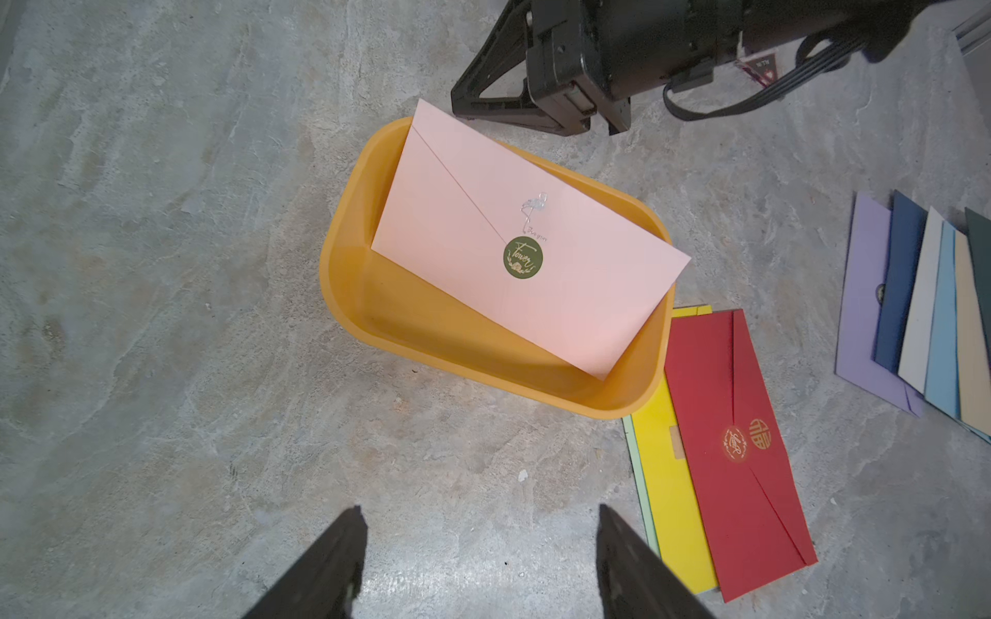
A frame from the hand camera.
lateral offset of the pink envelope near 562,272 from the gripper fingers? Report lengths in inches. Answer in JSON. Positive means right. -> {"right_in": 2.4}
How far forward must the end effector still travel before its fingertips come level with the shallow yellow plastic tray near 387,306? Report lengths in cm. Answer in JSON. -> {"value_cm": 19.2}
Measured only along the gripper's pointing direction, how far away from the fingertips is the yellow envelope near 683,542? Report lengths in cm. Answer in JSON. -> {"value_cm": 11.6}
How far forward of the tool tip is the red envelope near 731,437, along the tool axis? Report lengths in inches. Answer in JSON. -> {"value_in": 6.8}
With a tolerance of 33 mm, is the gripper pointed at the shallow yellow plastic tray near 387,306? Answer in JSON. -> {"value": false}
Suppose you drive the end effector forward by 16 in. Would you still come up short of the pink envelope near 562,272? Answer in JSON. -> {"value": false}
